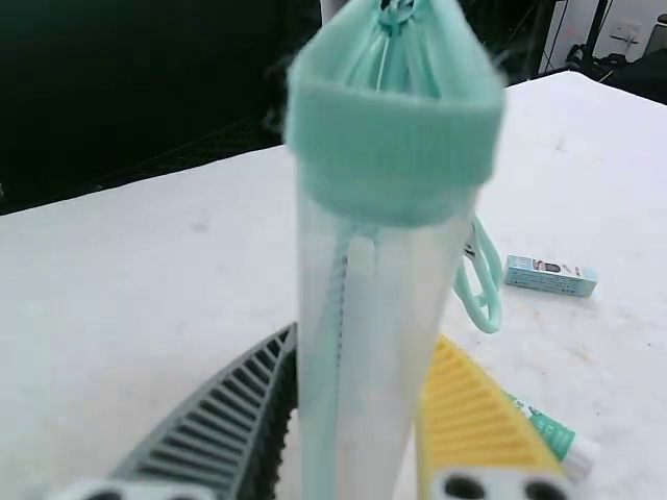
The real-world width of the small teal-and-white box near 528,273 is close to 19mm.
